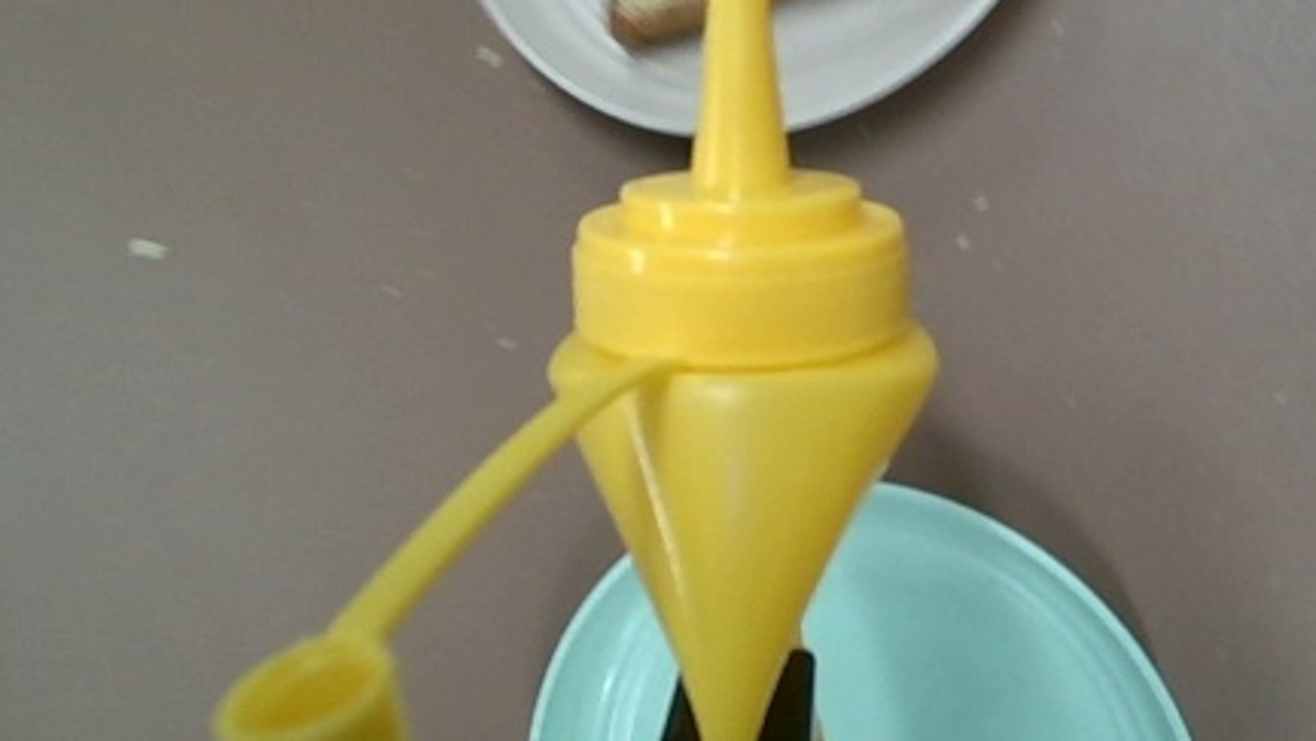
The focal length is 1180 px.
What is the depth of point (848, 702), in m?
0.342
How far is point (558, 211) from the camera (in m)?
0.381
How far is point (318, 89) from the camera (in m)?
0.410
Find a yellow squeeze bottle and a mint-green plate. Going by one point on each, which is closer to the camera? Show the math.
Yellow squeeze bottle: pixel (741, 269), depth ≈ 12.2 cm
Mint-green plate: pixel (979, 675), depth ≈ 33.0 cm
Depths: 12.2 < 33.0
Closer to the camera: yellow squeeze bottle
